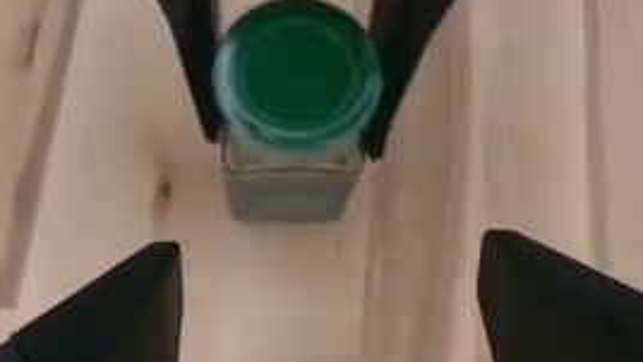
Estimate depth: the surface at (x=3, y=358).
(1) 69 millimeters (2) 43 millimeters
1
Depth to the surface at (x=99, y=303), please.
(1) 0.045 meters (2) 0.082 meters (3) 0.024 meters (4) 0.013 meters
2
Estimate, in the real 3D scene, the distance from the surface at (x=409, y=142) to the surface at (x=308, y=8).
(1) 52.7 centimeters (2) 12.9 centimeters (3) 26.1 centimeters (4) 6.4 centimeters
2
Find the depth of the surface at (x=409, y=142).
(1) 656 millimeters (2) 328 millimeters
2
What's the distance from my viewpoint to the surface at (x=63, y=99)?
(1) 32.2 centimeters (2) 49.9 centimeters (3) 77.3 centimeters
1
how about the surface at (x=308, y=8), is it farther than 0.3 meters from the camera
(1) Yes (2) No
2
